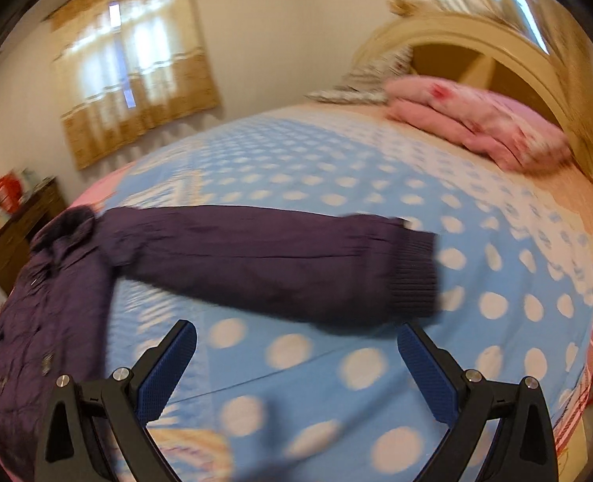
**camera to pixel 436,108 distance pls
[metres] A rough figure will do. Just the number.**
0.50

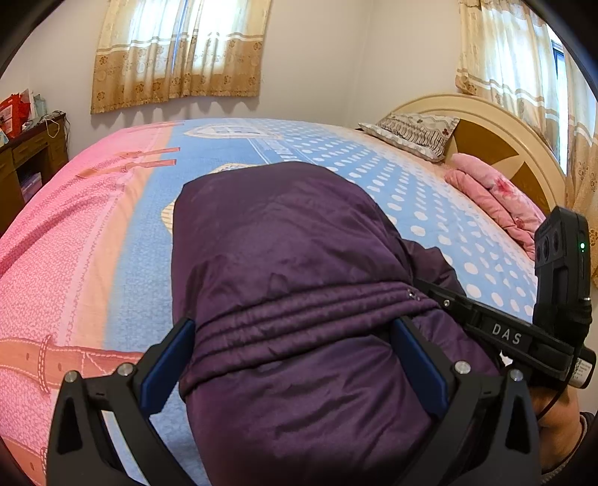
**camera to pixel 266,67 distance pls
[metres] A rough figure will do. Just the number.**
1.47

